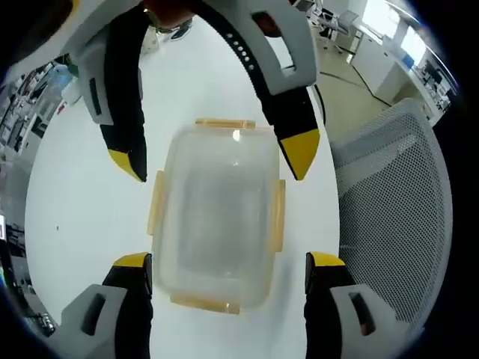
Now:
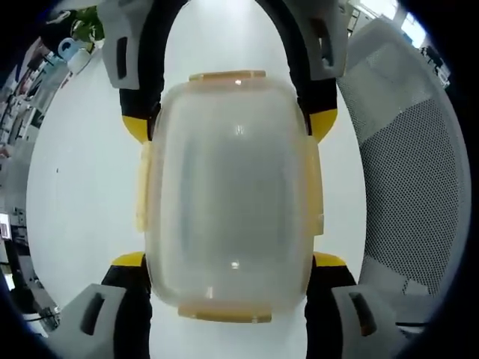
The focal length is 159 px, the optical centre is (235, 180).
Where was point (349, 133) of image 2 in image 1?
[333, 251]
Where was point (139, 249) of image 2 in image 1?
hidden
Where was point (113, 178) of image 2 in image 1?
hidden
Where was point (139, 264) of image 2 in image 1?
on the gripper
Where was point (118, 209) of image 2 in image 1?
hidden
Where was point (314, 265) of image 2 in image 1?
on the gripper
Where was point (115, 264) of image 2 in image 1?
on the gripper
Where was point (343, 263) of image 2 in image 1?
on the gripper
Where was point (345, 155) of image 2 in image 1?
hidden
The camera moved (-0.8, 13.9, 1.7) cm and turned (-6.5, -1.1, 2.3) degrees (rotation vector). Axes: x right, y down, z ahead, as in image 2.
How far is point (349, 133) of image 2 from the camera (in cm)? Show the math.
Match in image 1: (333, 251)
Lens distortion: too large to triangulate
Depth by eye ≈ 16.7 cm
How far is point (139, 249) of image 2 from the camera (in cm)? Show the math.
Match in image 1: hidden, so can't triangulate
Depth by eye ≈ 15.6 cm
